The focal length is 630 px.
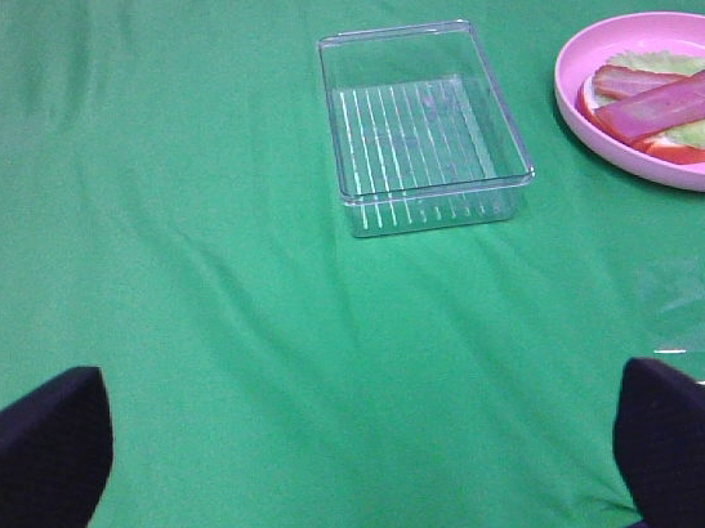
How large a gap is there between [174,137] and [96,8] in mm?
232

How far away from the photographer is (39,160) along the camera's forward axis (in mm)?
521

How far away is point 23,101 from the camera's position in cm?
56.8

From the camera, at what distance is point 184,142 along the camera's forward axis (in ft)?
1.732

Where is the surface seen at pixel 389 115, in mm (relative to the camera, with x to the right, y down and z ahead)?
(32, -127, 535)

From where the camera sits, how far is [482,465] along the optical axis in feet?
1.167

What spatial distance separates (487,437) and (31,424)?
1.003 ft

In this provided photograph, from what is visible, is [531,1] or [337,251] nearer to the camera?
[337,251]

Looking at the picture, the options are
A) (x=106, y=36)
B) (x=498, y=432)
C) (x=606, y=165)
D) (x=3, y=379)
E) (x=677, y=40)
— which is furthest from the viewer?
(x=106, y=36)

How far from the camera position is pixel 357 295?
0.427 metres

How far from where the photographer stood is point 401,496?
348mm

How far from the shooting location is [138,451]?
371 mm

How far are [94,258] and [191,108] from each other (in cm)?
16.8

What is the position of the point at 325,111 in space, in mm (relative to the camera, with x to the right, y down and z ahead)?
(-23, -132, 544)

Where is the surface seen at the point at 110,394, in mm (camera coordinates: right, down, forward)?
(-146, 79, 393)

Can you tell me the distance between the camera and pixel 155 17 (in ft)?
2.105

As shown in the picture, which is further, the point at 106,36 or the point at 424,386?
the point at 106,36

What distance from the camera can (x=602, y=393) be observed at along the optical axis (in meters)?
0.378

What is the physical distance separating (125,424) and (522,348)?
9.56 inches

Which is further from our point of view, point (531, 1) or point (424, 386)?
point (531, 1)

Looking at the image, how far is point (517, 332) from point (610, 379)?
59 mm

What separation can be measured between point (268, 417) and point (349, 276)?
11.1cm

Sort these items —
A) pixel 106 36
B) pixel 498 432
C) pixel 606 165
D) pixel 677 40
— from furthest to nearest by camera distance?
1. pixel 106 36
2. pixel 677 40
3. pixel 606 165
4. pixel 498 432
